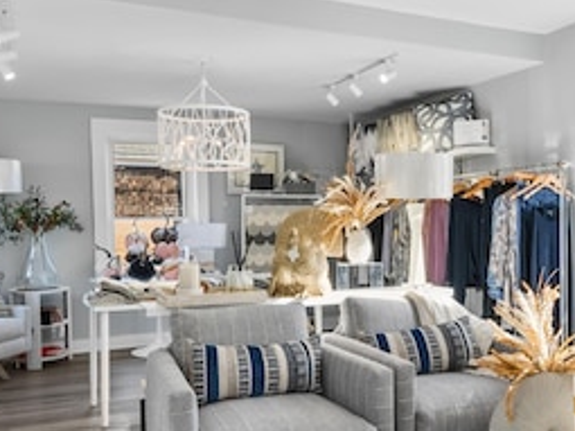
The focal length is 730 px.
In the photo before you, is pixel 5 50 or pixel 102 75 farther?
pixel 102 75

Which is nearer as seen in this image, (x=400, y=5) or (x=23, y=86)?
(x=400, y=5)

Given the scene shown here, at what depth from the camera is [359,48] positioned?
183 inches

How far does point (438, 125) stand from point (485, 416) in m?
3.26

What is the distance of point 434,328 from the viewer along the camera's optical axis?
3341 millimetres

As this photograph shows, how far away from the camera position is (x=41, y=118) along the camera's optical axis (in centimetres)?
689

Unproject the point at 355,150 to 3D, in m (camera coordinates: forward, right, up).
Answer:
(7.15, 0.69, 0.64)

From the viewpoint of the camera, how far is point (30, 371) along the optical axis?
614 cm

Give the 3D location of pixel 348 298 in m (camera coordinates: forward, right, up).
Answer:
(3.50, 0.31, -0.41)

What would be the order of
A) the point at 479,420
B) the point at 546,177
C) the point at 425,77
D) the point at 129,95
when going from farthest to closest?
the point at 129,95, the point at 425,77, the point at 546,177, the point at 479,420

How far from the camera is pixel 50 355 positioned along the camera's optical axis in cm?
641

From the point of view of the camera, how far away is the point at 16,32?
4.39 m

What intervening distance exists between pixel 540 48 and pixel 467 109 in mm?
884

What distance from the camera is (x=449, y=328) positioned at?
3335 millimetres

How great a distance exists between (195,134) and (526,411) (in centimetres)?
350

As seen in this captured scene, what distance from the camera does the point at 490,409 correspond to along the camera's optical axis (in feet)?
9.56

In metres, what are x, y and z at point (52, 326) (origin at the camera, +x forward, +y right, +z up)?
(6.41, -1.91, -0.94)

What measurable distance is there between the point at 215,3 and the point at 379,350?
2.07 meters

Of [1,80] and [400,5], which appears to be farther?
[1,80]

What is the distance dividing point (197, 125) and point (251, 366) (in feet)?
7.78

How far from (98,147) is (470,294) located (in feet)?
12.4

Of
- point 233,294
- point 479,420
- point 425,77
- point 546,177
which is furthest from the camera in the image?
point 425,77

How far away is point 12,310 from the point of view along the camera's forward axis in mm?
5914
